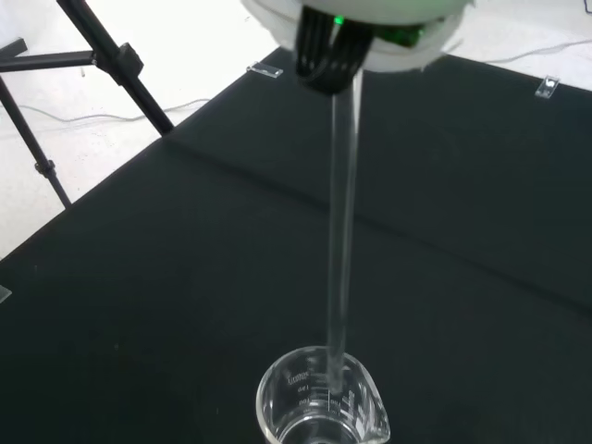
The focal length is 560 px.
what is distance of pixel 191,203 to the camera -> Roughly 57.2 cm.
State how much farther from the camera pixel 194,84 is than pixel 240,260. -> Roughly 157.9 cm.
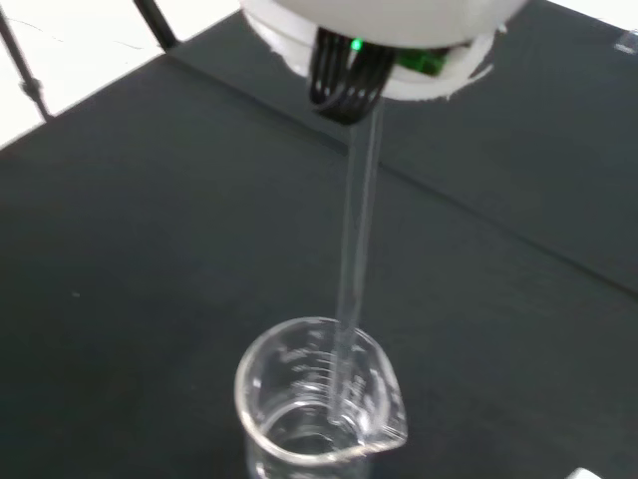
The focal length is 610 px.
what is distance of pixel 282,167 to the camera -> Roughly 48.7 cm.
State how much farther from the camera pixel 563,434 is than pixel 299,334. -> Roughly 7.4 cm.
